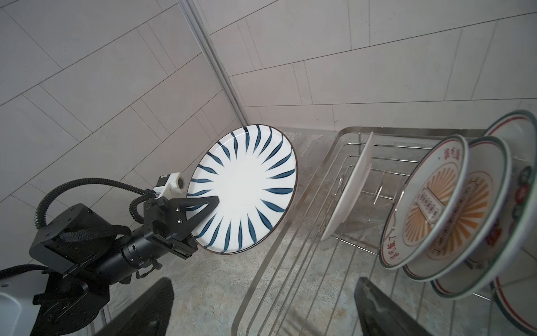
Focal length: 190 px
<question>Please work out how wide the striped plate located at x=247, y=188 is. [cm] No need to be exact. Spell it out.</question>
<answer>twenty-one centimetres</answer>
<question>Using depth, how far is the plain plate located at x=352, y=186 from the sunburst plates located at x=427, y=200, in cm? No need to be exact. Spell it out.</question>
<answer>eleven centimetres</answer>
<question>What's the z-distance of the sunburst plates located at x=427, y=200 from the camera, in cm? No need to be exact. Spell it out.</question>
<answer>twenty-five centimetres</answer>
